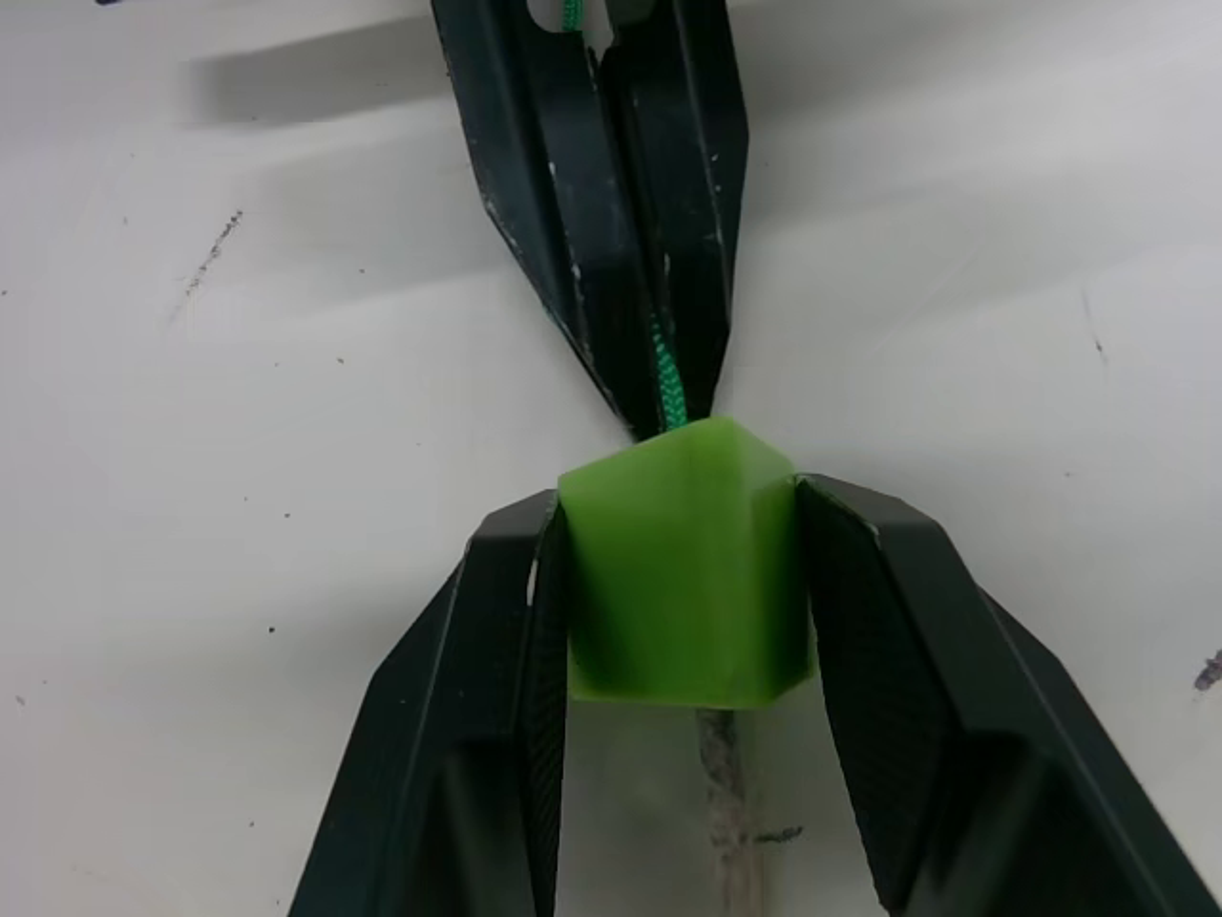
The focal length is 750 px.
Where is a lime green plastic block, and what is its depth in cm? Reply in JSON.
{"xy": [690, 610], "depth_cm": 7.8}
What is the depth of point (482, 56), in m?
0.09
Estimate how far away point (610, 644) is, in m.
0.09
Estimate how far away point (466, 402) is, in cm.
10.6
